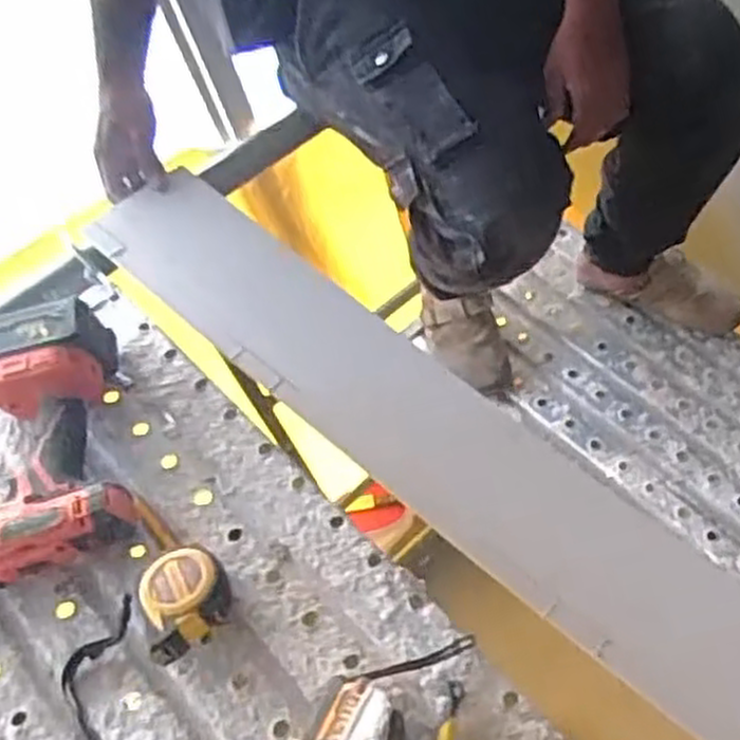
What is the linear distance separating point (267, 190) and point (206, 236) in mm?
401

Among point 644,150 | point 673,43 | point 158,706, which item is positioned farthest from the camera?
point 644,150

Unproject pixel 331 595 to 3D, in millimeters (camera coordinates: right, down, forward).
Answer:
(-25, 184, 685)

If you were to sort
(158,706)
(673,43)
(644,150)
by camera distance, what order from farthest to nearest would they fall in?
1. (644,150)
2. (673,43)
3. (158,706)

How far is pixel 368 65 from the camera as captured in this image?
86.3 centimetres

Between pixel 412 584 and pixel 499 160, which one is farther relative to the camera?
pixel 499 160

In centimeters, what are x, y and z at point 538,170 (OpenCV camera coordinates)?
(18.1, -20.8, 84.8)

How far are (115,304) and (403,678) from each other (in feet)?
1.68

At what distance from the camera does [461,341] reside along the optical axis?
1.24 meters

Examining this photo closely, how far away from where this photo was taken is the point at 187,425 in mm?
810

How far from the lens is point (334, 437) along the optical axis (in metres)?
0.85

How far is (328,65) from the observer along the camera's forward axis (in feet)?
2.86

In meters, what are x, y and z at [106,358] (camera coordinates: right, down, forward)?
(-0.236, -0.010, 0.830)

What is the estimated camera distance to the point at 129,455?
0.79 meters

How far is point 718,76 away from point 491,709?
0.70m

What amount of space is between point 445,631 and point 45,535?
0.33 m

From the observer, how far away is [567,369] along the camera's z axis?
1.23m

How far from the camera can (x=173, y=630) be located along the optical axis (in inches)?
25.63

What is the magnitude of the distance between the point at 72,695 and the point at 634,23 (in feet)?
2.59

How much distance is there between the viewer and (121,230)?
949 mm

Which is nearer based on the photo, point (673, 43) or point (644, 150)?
point (673, 43)

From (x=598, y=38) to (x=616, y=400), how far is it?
0.55 metres
